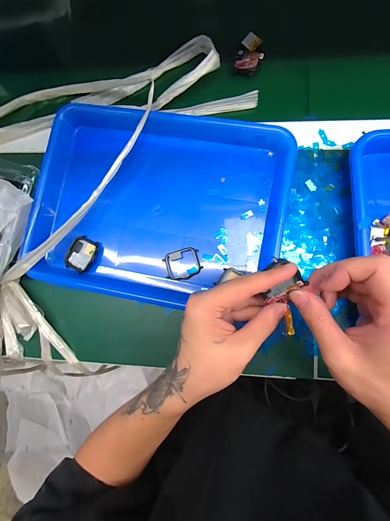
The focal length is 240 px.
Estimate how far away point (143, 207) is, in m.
0.305
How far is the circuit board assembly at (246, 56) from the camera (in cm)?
34.4
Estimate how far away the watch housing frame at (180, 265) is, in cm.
32.0
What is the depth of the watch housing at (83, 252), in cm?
33.1
